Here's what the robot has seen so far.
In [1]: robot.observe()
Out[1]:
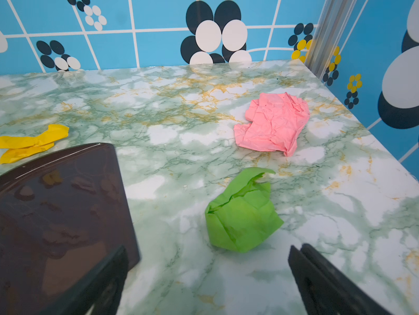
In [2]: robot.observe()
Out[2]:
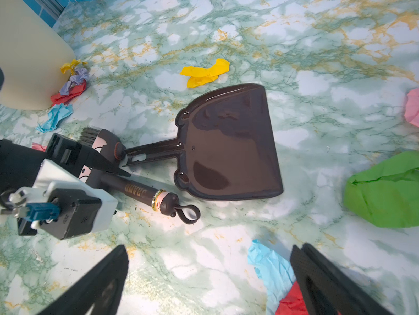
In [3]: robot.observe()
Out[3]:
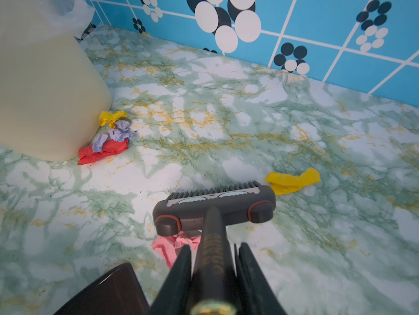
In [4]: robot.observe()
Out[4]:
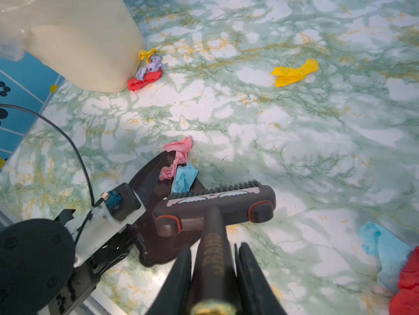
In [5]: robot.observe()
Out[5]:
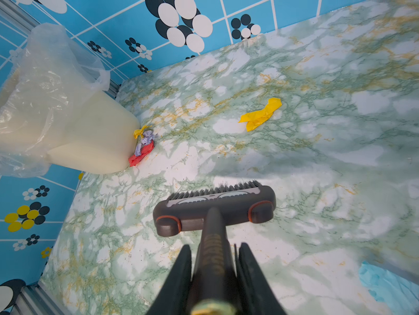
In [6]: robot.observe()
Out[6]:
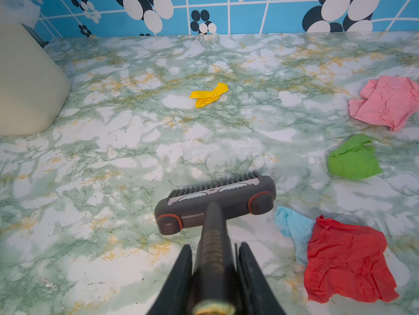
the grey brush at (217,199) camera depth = 173 mm.
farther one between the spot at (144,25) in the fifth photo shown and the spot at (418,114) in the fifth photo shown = The spot at (144,25) in the fifth photo shown.
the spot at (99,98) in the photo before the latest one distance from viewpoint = 438 mm.
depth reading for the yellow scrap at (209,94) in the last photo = 382 mm.
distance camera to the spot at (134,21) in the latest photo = 515 mm.
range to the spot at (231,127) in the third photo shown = 339 mm.
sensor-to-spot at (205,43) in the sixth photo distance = 486 mm.
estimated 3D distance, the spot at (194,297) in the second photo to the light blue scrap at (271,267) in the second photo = 103 mm.
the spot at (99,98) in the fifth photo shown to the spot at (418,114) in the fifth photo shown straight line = 606 mm.
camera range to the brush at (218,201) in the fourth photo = 187 mm.
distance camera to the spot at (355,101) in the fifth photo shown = 283 mm.
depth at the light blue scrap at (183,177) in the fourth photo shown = 308 mm.
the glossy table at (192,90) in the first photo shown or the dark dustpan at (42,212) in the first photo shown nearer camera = The dark dustpan.
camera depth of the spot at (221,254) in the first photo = 162 mm.
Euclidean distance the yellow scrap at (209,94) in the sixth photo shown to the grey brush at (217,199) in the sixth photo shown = 268 mm.
